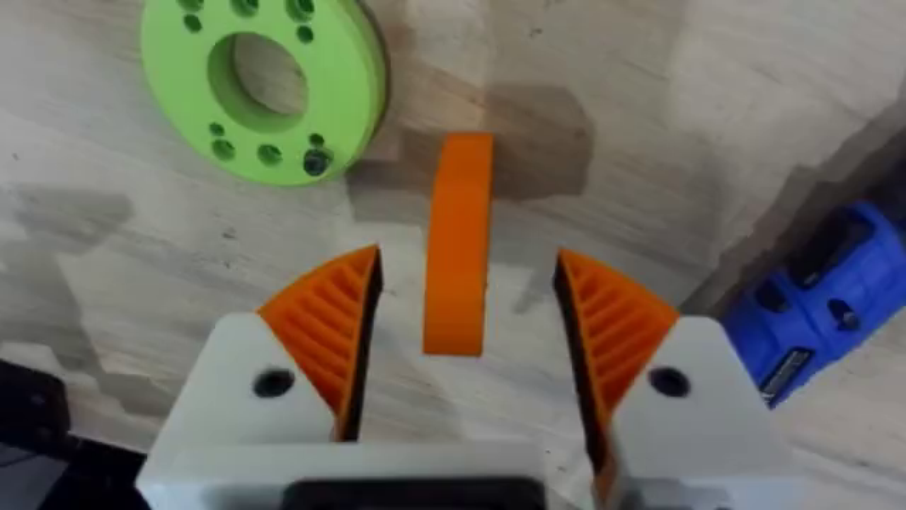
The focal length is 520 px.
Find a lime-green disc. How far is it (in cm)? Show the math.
Position in the image: (281, 149)
Opposite edges: (155, 92), (384, 92)
Apparent size = 384 - 155 = 229 px
Real size ≈ 8.9 cm
Distance from the camera = focal length * real size / apparent size = 520 * 8.9 / 229 = 20.2 cm
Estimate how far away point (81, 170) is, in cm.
24.5
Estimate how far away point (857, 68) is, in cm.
19.0
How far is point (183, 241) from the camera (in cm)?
26.6
